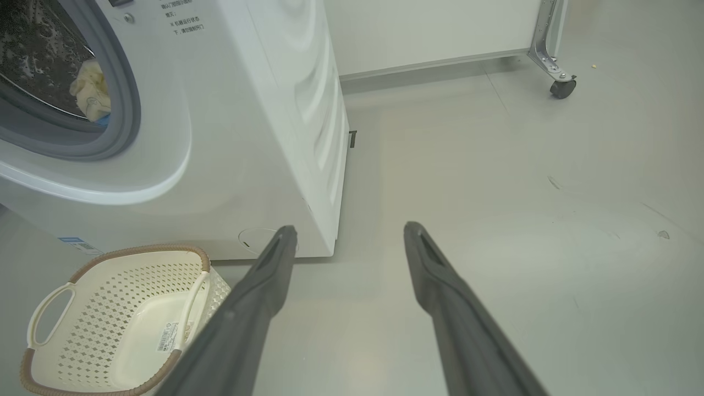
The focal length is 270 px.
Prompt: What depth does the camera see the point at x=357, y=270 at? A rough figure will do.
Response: ~52 cm

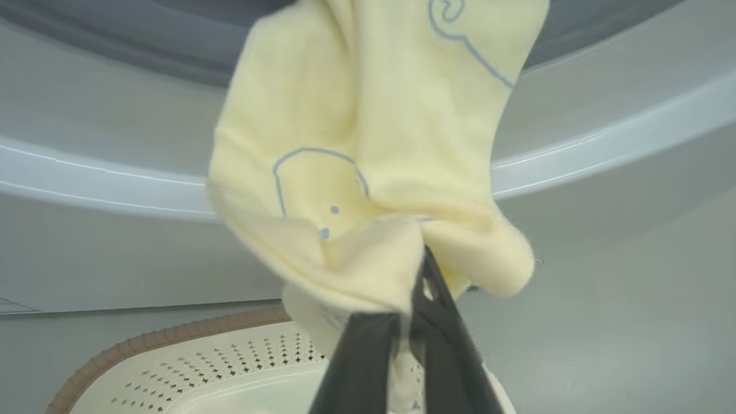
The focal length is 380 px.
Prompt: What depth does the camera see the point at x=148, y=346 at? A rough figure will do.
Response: ~28 cm

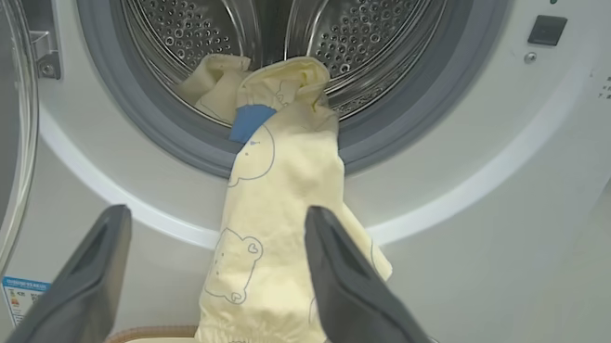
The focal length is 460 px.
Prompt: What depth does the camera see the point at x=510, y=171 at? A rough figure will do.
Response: ~42 cm

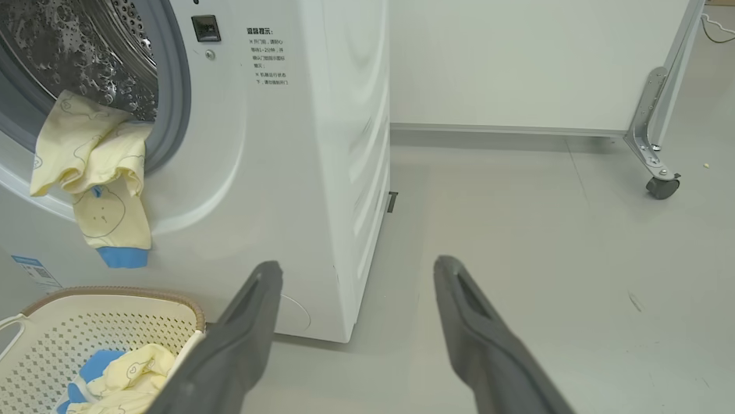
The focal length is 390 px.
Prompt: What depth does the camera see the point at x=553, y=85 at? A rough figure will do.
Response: ~92 cm

